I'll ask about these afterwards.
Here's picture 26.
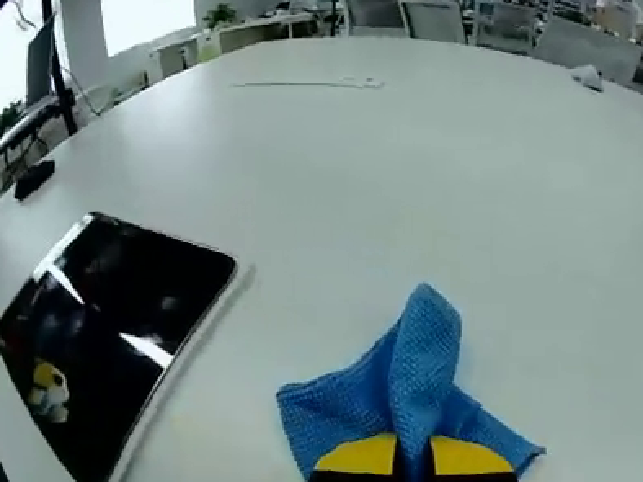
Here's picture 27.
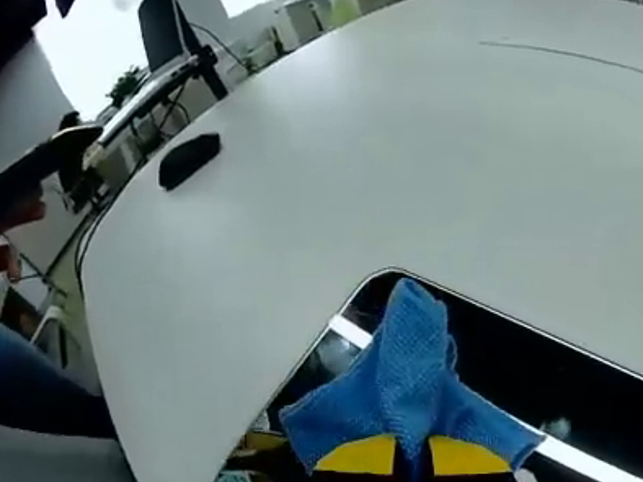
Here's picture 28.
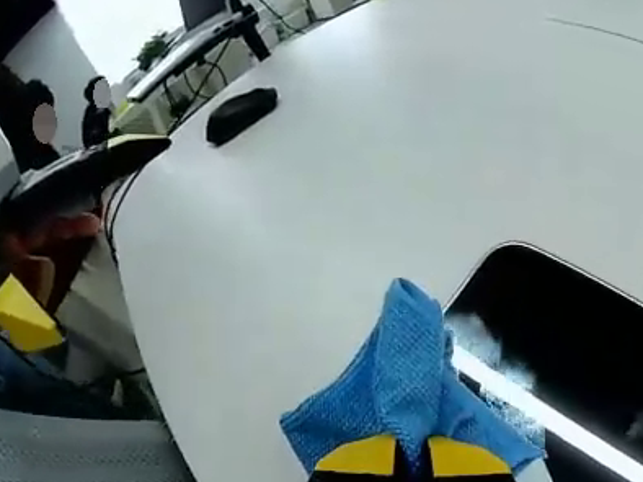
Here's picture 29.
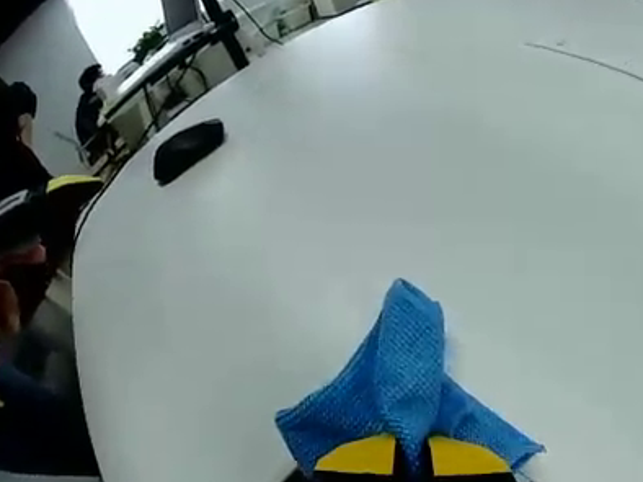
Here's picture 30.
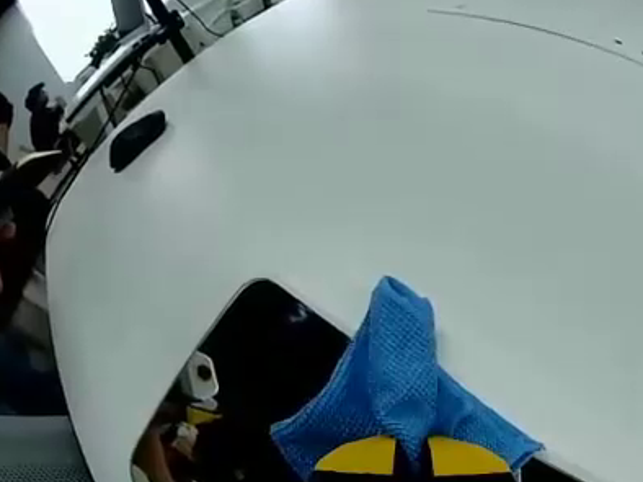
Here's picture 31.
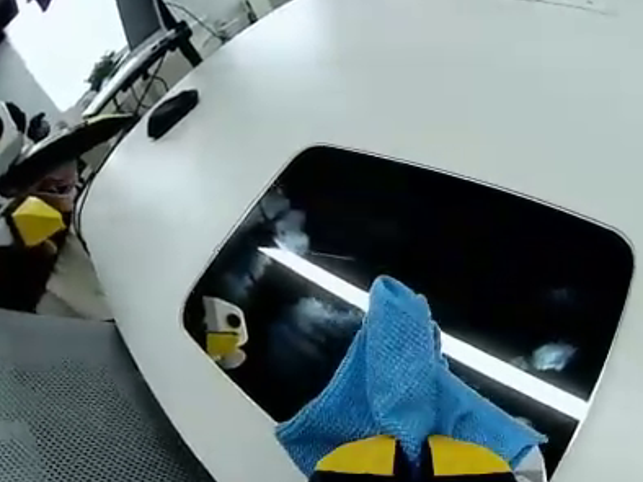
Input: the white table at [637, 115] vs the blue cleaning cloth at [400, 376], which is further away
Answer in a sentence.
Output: The white table lies farther out.
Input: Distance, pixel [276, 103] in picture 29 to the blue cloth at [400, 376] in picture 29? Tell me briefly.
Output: Straight line: 14.8 inches.
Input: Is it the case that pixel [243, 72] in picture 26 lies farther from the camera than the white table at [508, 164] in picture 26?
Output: Yes
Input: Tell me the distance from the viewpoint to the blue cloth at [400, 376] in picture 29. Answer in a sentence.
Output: It's 3.8 inches away.
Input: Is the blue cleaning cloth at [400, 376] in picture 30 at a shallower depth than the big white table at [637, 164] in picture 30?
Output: Yes
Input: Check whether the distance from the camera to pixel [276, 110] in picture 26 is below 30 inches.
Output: Yes
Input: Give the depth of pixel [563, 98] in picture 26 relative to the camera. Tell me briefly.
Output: About 17.3 inches.
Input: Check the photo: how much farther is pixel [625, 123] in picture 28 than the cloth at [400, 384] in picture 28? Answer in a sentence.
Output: My estimate is 2.9 inches.
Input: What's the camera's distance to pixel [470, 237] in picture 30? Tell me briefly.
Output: 6.3 inches.
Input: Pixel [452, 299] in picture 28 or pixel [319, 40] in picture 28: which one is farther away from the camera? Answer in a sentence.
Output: That's pixel [319, 40] in picture 28.
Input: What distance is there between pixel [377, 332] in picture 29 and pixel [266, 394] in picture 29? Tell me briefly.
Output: 3.4 inches or so.
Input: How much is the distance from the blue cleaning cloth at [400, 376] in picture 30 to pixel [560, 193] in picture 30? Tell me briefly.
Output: Looks like 5.6 inches.
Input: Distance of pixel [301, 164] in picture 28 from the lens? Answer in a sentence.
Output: It's 11.3 inches away.
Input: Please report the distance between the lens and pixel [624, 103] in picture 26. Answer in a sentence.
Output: It's roughly 18.3 inches from the lens.
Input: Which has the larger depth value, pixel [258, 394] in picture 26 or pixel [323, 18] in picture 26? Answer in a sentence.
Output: It would be pixel [323, 18] in picture 26.
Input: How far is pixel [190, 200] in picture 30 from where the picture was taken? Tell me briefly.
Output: About 11.0 inches from the camera.
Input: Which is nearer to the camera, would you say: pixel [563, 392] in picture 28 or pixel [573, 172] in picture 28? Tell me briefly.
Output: Going with pixel [563, 392] in picture 28.
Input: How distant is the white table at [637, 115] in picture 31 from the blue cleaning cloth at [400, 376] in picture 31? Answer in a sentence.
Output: The distance is about 9.7 inches.
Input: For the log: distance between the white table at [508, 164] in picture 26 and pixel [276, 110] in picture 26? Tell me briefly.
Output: roughly 11.1 inches
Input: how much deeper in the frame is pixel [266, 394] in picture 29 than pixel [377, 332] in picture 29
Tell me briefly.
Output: Around 2.1 inches deeper.
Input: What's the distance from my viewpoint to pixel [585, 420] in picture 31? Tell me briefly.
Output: Close to 3.5 inches.
